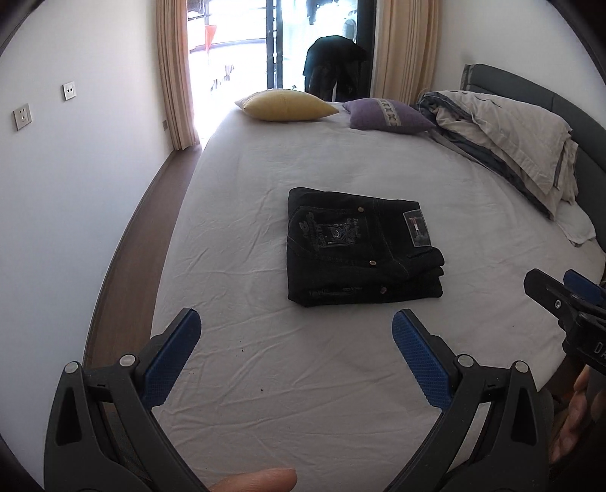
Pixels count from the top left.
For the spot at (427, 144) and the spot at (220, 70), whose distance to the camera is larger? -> spot at (220, 70)
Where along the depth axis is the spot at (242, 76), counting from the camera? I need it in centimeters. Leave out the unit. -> 279.6
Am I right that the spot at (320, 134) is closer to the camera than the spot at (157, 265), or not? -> Yes
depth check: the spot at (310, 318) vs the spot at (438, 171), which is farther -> spot at (438, 171)
